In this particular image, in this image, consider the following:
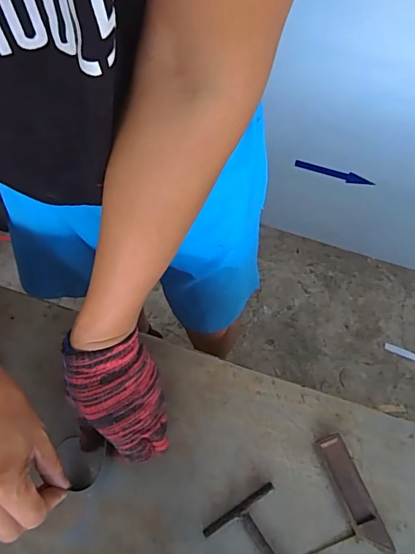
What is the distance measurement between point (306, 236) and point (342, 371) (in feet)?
1.521

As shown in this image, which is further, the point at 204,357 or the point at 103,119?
the point at 204,357

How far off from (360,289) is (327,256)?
145mm

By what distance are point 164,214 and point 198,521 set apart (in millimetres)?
300

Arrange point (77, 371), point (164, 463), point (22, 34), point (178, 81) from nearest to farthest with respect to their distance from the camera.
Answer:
1. point (22, 34)
2. point (178, 81)
3. point (77, 371)
4. point (164, 463)

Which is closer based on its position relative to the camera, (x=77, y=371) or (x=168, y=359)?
(x=77, y=371)

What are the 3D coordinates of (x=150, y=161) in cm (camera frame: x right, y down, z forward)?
(-3.8, -7.7, 29.2)

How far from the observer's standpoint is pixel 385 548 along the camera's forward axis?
40.9cm

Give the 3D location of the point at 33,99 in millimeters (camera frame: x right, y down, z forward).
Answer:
(-105, -107, 263)

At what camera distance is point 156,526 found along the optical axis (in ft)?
1.360

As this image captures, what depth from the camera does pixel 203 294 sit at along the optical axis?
0.673 m

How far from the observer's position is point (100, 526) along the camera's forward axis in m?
0.412

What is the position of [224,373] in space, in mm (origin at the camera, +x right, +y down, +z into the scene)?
(18, 108, 490)

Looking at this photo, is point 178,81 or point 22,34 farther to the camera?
point 178,81

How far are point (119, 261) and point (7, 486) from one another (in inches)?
7.24

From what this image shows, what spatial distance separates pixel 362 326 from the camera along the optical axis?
134.2 cm

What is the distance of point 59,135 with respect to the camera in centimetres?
29.7

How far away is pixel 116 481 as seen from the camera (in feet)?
1.410

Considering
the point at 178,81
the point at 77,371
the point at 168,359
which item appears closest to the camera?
the point at 178,81

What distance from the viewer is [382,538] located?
413mm

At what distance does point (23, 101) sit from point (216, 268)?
39.1cm

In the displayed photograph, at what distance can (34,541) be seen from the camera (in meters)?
0.403
